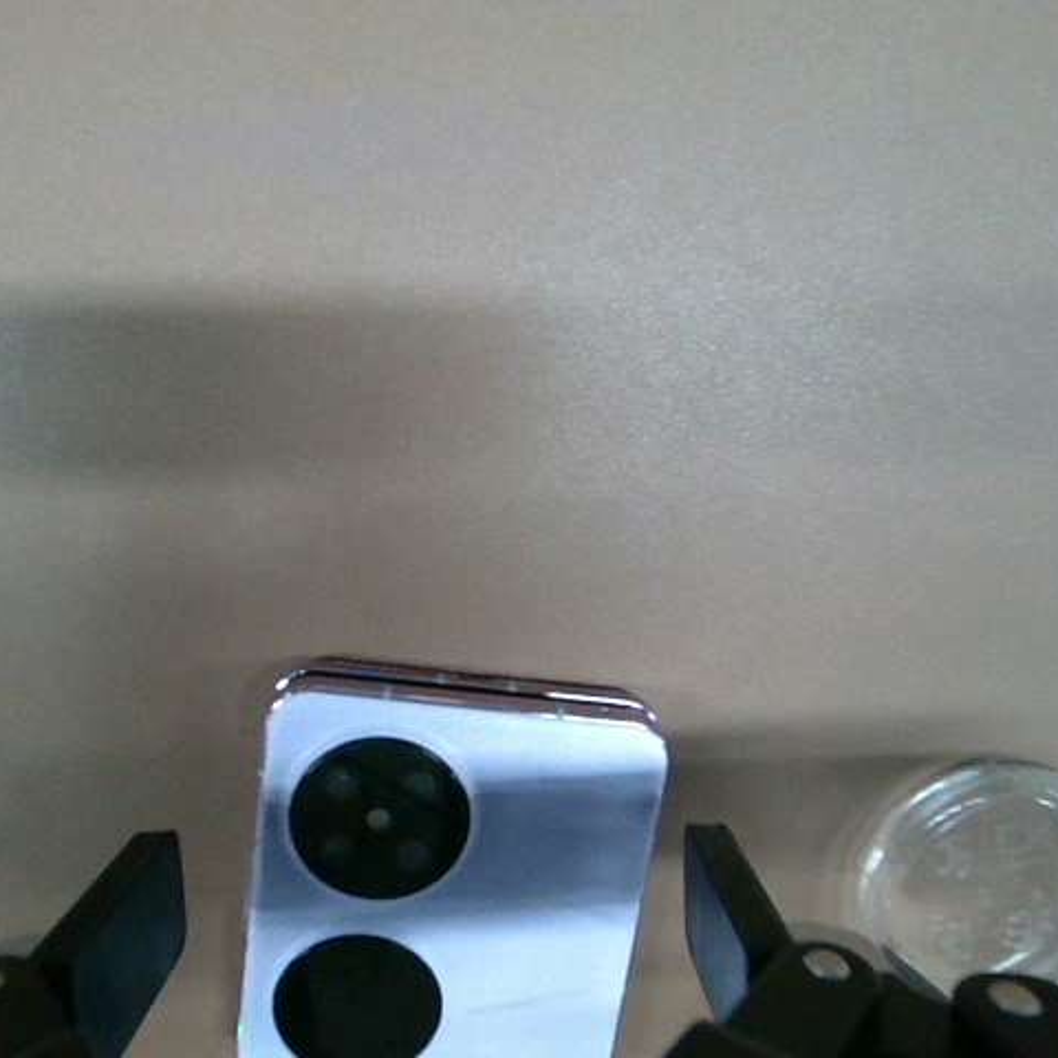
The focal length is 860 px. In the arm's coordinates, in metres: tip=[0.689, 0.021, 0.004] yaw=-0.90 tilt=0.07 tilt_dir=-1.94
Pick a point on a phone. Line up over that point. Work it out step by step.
Phone: at (457, 821)
Where the gripper would land: (434, 842)
Error right in the picture ≈ 0.004 m
Error up in the picture ≈ 0.005 m
Picture right, in the arm's axes = (cos(yaw), sin(yaw)) = (cos(-0.90), sin(-0.90)) = (0.622, -0.783)
Picture up, in the arm's axes = (-sin(yaw), cos(yaw)) = (0.783, 0.622)
Move = error right × picture right + error up × picture up = 0.004 × (0.622, -0.783) + 0.005 × (0.783, 0.622) = (0.006, 0.000) m
Target = tip + move = (0.689, 0.021) + (0.006, 0.000) = (0.695, 0.021) m
Length of the move = √(0.006² + 0.000²) = 0.006 m
Lined up before the move (within 0.02 m)? 0.006 < 0.02, so yes
